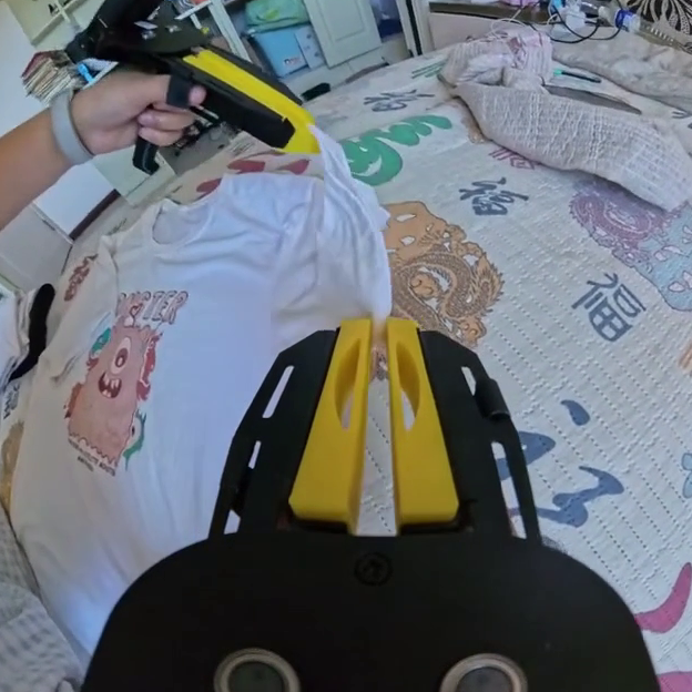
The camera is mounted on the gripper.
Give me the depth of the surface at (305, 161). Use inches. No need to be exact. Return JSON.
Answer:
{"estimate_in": 13}
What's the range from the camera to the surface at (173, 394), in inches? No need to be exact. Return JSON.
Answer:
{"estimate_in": 10}
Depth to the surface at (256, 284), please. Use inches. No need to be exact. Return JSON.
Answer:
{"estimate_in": 11}
